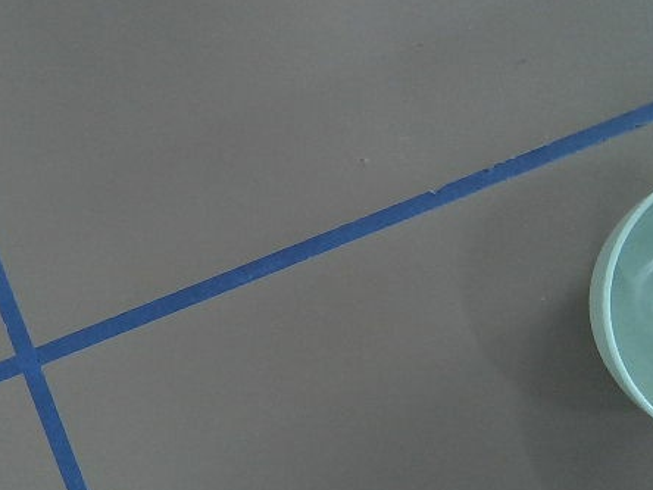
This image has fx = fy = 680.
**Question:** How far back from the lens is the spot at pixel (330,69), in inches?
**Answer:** 14.7 in.

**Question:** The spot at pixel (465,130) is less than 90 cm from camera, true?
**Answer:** Yes.

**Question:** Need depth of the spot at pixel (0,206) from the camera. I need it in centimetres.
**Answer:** 35.3 cm.

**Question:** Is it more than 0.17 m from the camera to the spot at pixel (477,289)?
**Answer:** Yes.

